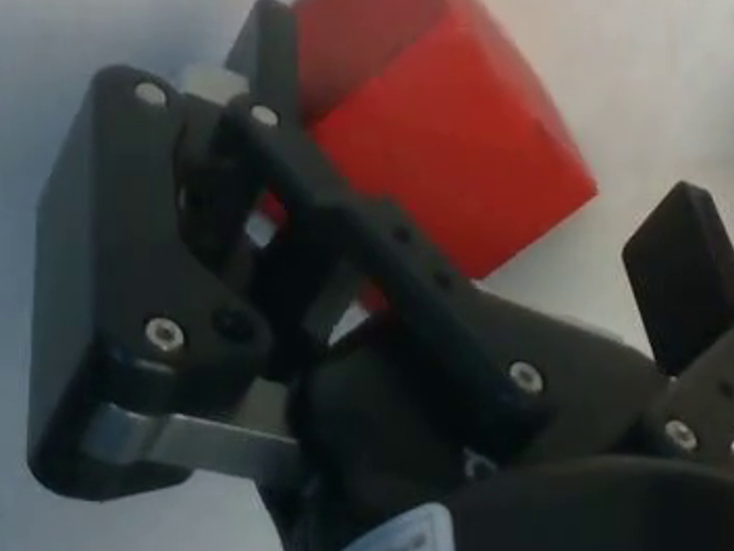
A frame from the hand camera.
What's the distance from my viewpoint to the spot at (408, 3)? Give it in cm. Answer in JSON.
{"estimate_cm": 22.7}
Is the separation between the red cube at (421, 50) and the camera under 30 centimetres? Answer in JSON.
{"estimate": true}
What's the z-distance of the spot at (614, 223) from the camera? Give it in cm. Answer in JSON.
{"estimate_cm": 30.5}
